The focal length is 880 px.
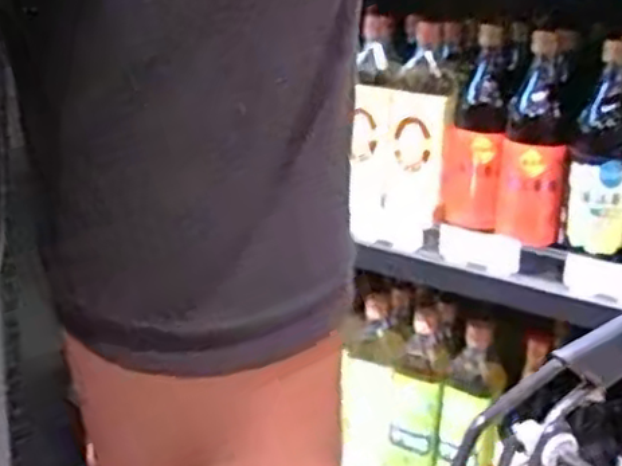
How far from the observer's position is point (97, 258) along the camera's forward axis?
238 mm

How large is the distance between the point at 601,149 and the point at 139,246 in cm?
67.8

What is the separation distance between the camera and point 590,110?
32.66 inches

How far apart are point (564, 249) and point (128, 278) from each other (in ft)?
2.262

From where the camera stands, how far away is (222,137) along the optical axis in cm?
22.8

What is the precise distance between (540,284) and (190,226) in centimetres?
68.9

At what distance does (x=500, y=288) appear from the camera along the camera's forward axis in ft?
2.968

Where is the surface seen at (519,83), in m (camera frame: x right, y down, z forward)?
(0.211, -0.152, 0.873)

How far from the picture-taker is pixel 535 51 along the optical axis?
862 millimetres

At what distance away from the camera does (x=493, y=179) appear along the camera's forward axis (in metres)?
0.906

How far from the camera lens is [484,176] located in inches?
35.94

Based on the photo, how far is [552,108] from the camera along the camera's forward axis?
2.798ft

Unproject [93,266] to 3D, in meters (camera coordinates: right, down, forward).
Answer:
(-0.055, 0.009, 0.238)

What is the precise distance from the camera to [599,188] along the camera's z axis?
825mm

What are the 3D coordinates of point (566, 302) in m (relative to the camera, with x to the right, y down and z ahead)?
(0.257, 0.071, 0.863)
